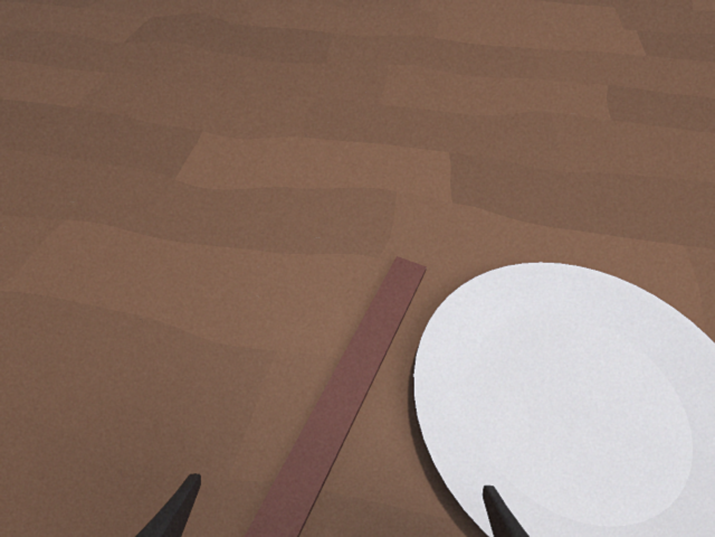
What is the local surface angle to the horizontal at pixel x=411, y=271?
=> 0°.
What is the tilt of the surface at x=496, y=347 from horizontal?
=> 0°.
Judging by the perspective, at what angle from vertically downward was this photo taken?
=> 38°.
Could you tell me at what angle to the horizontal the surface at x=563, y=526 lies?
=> 24°.
